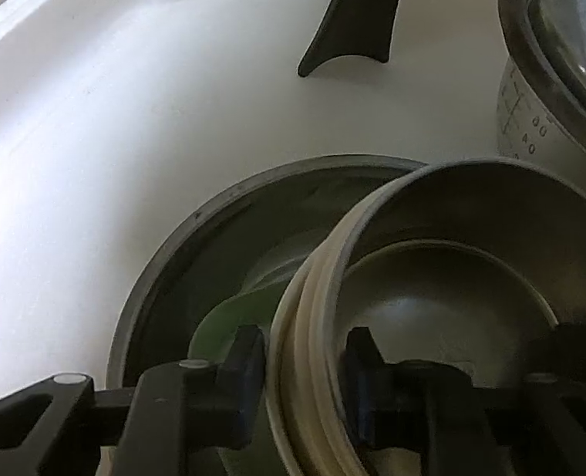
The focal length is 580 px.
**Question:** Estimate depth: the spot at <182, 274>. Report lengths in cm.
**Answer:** 21 centimeters.

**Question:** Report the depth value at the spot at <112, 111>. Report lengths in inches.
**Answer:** I'd say 11 inches.

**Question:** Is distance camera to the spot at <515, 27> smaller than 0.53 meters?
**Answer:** yes

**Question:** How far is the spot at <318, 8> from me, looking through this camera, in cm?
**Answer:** Approximately 36 centimeters.

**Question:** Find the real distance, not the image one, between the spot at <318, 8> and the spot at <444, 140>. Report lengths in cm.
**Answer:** Best guess: 13 centimeters.

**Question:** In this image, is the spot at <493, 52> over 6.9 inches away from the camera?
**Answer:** yes

